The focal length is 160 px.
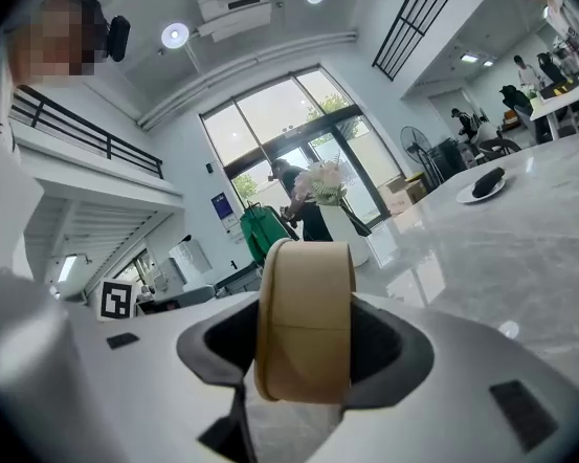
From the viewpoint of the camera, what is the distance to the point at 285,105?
2.915m

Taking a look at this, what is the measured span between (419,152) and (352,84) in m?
2.216

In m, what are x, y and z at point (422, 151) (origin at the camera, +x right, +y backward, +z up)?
(2.206, -1.910, 1.302)

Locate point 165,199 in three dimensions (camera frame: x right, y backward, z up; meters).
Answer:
(-2.115, -2.323, 0.496)

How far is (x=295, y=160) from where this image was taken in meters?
2.999

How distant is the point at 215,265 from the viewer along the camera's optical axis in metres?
2.829

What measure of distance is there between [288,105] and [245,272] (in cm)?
353.4

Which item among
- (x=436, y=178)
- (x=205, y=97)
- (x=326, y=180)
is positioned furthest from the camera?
(x=205, y=97)

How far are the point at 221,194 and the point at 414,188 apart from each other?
131.76 inches

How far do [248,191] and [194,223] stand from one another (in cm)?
121.8

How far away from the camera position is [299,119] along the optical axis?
2.915m

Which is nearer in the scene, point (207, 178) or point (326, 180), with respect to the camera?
point (326, 180)

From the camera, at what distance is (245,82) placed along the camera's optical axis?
8.656 feet

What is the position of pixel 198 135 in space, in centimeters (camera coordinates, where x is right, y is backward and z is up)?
(-194.0, -273.3, 193.6)

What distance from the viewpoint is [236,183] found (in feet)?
9.965

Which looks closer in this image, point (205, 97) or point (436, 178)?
point (436, 178)

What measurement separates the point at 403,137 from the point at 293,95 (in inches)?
102.32

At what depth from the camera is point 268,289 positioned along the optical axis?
3.68 inches

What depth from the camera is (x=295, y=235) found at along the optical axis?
2090mm

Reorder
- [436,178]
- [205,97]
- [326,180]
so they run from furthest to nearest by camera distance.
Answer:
1. [205,97]
2. [436,178]
3. [326,180]

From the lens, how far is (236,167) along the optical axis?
2.970 m

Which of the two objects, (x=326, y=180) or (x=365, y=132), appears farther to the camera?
(x=365, y=132)

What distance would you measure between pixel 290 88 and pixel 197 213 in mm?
3481
